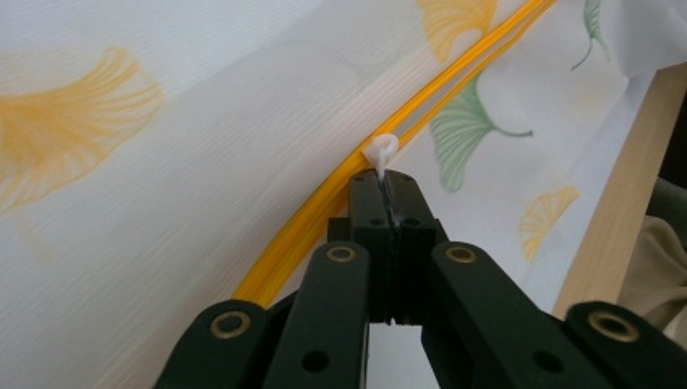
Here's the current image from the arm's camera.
- Depth estimate for the point at (219, 255), please. In inches, please. Leave out the unit.
= 4
- Which is farther out, the point at (321, 256) or the point at (190, 321)?
= point at (190, 321)
- Measure the straight-line distance from the point at (182, 65) to the point at (321, 256). In inches, please. Leave out the unit.
= 3
- Please report the distance between the lens and the point at (106, 242). In inches, please. Leave out the unit.
= 4
- Need depth of the point at (127, 31) from the camera. In inches, please. Leave out the unit.
= 4
- How far into the scene is the point at (182, 65), counting from the camera? In inches, please. Leave out the unit.
= 5
- Is it more than 3.6 in from the camera to the point at (444, 287)? Return a boolean.
= false
